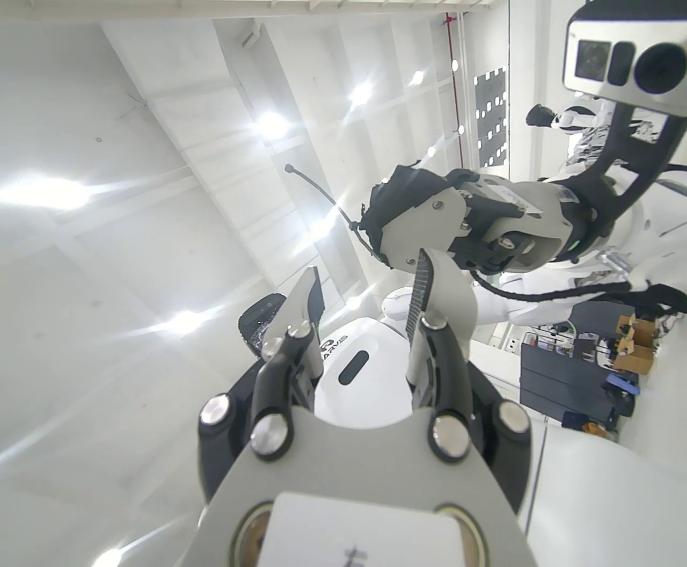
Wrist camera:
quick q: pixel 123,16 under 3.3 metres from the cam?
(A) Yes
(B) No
A
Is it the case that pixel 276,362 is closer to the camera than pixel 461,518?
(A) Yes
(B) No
B
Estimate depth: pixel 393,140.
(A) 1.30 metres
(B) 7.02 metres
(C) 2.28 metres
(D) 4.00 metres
D
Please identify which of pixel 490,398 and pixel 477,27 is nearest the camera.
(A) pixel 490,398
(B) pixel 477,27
A
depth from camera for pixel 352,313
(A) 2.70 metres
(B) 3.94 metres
B
